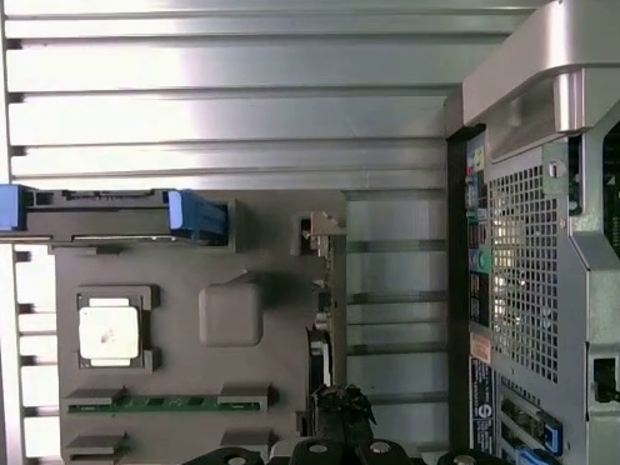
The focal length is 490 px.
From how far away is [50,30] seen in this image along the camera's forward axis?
0.38 m

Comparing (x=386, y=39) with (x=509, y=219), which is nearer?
(x=509, y=219)

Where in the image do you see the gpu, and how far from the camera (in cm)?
(319, 348), 29.7 cm

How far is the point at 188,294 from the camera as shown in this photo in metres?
0.37

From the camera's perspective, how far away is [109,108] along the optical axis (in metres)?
0.38

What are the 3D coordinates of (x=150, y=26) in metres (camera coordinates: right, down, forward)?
(-0.121, -0.155, 0.382)

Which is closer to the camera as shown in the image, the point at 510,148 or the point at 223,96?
the point at 510,148

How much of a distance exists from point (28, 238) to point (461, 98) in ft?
0.89

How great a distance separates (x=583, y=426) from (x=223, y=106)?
0.31 metres

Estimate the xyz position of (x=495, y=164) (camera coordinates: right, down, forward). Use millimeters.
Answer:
(117, -43, 312)

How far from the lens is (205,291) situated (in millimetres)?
233

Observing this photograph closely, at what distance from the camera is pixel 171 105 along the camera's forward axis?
1.247ft

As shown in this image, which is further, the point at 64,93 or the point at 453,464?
the point at 64,93

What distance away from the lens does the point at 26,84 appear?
38.1cm

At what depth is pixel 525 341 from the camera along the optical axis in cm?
27.1

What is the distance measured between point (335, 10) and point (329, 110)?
76mm

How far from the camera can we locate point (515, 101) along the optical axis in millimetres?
264

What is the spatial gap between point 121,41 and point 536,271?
33.4 cm
